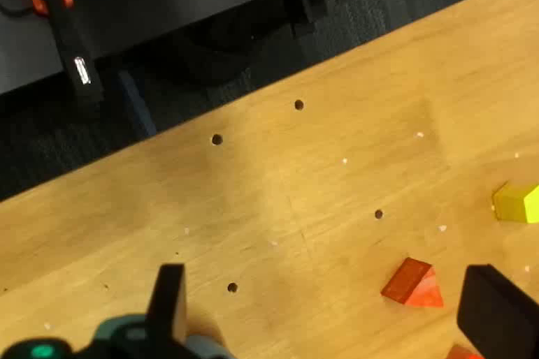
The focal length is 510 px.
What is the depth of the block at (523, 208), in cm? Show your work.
Actual size ~ 3.7 cm
Opposite edges: (523, 222), (525, 185)
Apparent size = sqrt((525 - 523)**2 + (222 - 185)**2) = 37 px
Depth = focal length * actual size / apparent size = 510 * 3.7 / 37 = 51.0 cm
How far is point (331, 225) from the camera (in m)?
0.487
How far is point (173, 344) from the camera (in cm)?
11.1
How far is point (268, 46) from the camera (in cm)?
119.7
